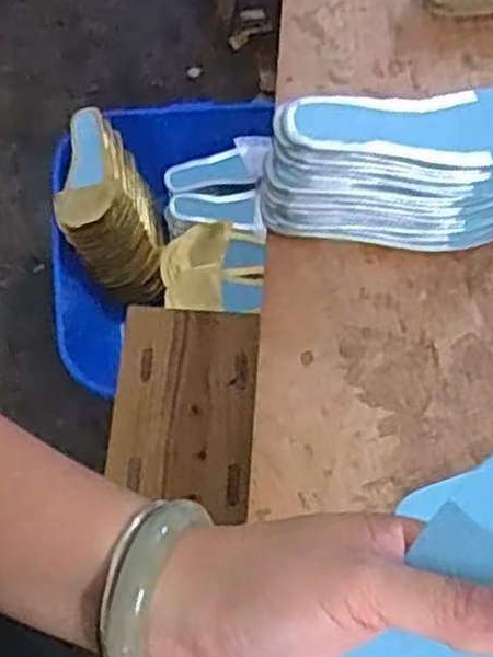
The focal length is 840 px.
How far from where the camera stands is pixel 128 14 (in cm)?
204.6

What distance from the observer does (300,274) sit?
823mm

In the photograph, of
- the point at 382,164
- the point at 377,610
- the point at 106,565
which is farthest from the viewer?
the point at 382,164

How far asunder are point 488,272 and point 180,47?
4.324 ft

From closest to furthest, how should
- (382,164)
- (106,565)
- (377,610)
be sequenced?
1. (377,610)
2. (106,565)
3. (382,164)

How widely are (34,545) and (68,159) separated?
1334 millimetres

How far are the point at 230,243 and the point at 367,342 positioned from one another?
75.1 centimetres

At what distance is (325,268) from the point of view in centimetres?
83.0

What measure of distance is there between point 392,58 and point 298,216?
0.873 ft

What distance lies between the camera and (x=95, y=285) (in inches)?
61.01

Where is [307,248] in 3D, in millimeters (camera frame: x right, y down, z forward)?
(58, -76, 837)

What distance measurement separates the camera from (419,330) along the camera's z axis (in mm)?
805

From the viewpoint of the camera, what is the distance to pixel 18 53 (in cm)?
186.9

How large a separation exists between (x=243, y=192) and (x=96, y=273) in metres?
0.316

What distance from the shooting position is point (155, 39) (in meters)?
1.976

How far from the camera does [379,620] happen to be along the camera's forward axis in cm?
25.4

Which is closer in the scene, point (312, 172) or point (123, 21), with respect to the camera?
point (312, 172)

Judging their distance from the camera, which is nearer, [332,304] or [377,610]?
[377,610]

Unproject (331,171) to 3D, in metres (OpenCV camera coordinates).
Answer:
(0.074, -0.135, 0.769)

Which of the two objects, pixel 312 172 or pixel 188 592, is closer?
pixel 188 592

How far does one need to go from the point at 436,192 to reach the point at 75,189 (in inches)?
32.70

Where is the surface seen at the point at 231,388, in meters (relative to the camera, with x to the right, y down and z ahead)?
(-0.019, 0.076, 1.049)

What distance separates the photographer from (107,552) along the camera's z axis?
285mm
